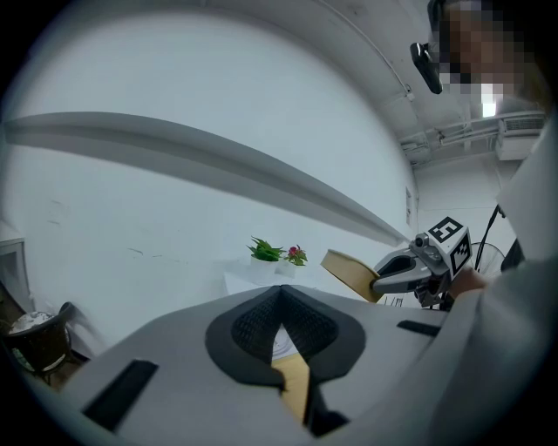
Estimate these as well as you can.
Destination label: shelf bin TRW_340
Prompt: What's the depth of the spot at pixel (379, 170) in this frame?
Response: 99.3 cm, roughly.

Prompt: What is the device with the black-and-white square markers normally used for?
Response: Gripping and picking up objects

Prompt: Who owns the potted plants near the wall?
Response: I can't tell from the photo who owns them.

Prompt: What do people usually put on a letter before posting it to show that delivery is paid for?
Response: A postage stamp

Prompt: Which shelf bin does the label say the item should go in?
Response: The label says it should go in shelf bin TRW_340.

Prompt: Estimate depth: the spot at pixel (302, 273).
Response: 62.0 cm or so.

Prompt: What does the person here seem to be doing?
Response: Handling tan objects with grippers

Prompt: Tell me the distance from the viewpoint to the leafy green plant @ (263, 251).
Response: The leafy green plant @ (263, 251) sits about 47.4 cm away.

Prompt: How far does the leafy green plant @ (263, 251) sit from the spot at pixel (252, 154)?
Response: Roughly 39.3 cm in a straight line.

